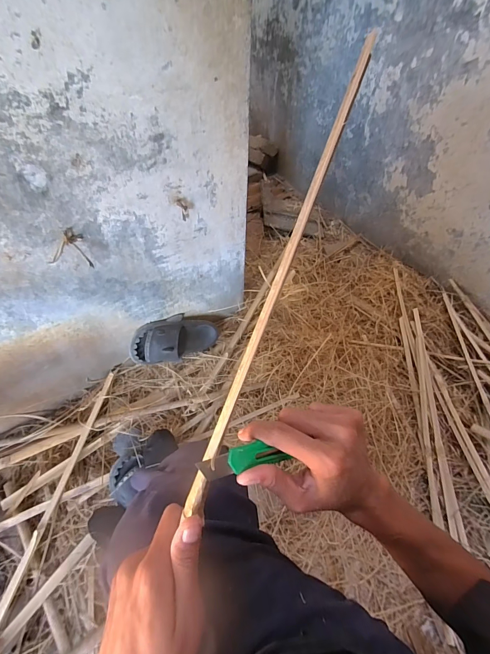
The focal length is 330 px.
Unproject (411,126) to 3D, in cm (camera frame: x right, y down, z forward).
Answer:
(55.1, -66.3, 107.8)

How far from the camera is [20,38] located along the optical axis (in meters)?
0.423

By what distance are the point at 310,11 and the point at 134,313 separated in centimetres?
130.1

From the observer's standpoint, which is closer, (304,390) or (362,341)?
(304,390)

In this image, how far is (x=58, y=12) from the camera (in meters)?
0.425

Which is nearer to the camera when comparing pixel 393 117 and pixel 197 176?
pixel 197 176

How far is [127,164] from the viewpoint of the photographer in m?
0.611

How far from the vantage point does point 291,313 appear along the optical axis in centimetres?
107.5

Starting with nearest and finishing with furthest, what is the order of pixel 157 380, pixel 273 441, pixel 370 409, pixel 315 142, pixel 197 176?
pixel 273 441 → pixel 197 176 → pixel 370 409 → pixel 157 380 → pixel 315 142

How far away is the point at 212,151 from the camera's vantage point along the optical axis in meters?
0.689

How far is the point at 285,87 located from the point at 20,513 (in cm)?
183.7

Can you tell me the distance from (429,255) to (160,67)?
108.3 cm

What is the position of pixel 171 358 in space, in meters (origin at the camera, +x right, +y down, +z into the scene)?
(-0.219, 0.093, 0.967)

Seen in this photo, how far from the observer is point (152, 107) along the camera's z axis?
564 mm

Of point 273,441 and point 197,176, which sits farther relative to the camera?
point 197,176

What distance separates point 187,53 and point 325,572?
109.4 centimetres

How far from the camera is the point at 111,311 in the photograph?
85.0 cm

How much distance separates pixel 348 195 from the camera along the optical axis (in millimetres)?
1407

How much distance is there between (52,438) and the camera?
0.910 metres

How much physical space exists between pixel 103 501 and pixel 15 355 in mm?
441

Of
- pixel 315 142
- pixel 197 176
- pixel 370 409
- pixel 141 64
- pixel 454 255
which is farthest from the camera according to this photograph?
pixel 315 142

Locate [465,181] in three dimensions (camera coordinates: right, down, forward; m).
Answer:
(0.683, -0.451, 1.011)

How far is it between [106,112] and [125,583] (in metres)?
0.630
